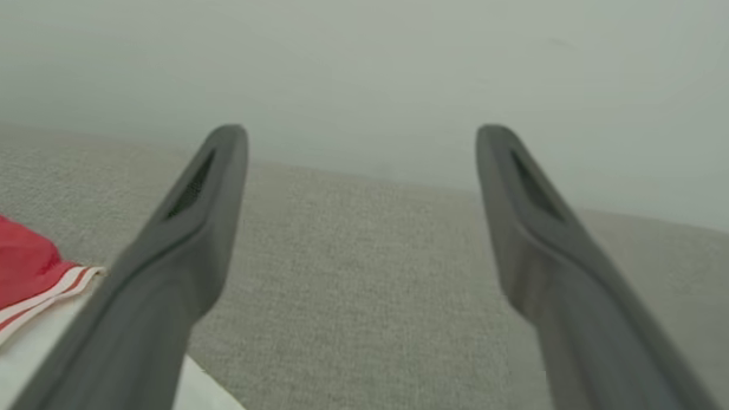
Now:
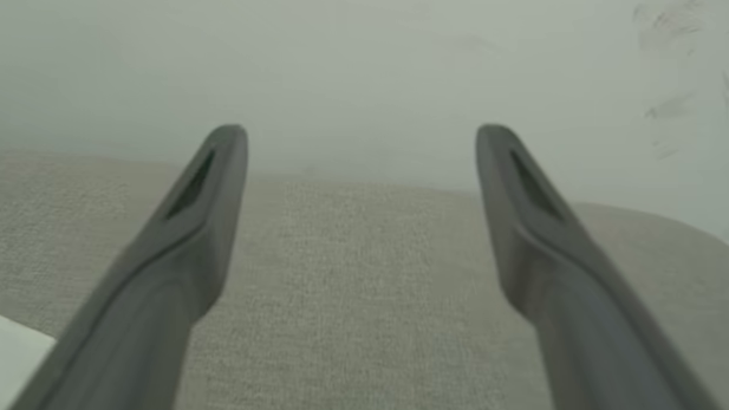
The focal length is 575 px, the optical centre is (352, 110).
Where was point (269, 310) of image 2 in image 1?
[353, 317]
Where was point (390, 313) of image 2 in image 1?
[479, 330]
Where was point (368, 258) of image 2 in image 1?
[453, 269]
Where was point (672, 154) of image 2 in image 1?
out of view
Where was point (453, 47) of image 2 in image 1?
[539, 51]
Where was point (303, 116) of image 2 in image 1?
[378, 117]
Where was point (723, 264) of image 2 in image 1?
out of view
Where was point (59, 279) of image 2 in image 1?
hidden
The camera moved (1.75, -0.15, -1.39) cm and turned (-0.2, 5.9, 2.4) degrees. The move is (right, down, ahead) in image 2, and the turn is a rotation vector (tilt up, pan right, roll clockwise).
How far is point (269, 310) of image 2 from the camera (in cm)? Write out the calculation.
Same point in image 1: (353, 317)
Lens distortion: small
With the camera's turn undone = (353, 317) rotated by (0.2, -5.9, -2.4) degrees = (302, 317)
Parallax in x = 302 - 269 = 33 px
Pixels from centre = 302 - 352 = -50 px
Depth = (focal length × move right - pixels from centre × move ahead) / parallax = (575 × 1.75 - (-50) × (-1.39)) / 33 = (1006.25 - 69.5) / 33 = 936.75 / 33 = 28.4 cm
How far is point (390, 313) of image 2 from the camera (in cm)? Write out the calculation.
Same point in image 1: (479, 330)
Lens distortion: small
With the camera's turn undone = (479, 330) rotated by (0.2, -5.9, -2.4) degrees = (427, 320)
Parallax in x = 427 - 390 = 37 px
Pixels from centre = 427 - 352 = 75 px
Depth = (focal length × move right - pixels from centre × move ahead) / parallax = (575 × 1.75 - 75 × (-1.39)) / 37 = (1006.25 - (-104.25)) / 37 = 1110.5 / 37 = 30.0 cm
